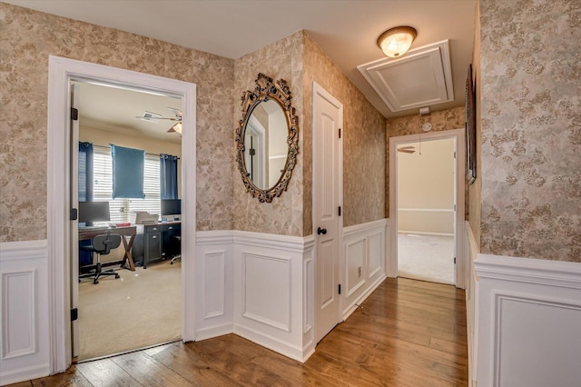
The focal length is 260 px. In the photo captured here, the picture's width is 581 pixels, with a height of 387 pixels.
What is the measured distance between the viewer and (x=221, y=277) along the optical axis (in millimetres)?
2404

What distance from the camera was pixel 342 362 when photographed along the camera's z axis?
198cm

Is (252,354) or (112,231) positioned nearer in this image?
(252,354)

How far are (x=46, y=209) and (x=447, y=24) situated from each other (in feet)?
10.4

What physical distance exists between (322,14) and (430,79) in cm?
153

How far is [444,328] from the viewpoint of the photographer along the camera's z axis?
8.25 ft

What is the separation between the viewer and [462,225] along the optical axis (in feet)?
12.0

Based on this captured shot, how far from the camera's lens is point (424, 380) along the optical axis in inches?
70.9

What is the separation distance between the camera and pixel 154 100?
3.59 metres

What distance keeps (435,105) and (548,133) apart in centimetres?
264

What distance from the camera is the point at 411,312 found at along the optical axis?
286 cm

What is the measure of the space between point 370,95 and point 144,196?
4730 millimetres

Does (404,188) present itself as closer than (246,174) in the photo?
No

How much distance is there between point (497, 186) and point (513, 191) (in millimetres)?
65

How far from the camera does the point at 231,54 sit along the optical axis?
2391 millimetres

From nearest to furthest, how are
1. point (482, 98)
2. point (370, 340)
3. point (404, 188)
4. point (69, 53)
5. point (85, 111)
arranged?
point (482, 98) → point (69, 53) → point (370, 340) → point (85, 111) → point (404, 188)

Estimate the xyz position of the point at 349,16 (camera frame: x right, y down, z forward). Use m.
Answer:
(0.42, -1.26, 1.87)

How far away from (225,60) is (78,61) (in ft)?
3.68

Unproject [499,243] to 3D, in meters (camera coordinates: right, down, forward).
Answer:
(1.00, 0.24, 1.26)

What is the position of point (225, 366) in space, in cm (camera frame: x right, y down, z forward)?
(-48, 127, 193)

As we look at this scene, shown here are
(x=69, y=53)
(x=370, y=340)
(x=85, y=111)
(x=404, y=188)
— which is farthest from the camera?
(x=404, y=188)

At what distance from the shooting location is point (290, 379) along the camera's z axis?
180 cm

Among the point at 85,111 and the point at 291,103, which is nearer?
the point at 291,103
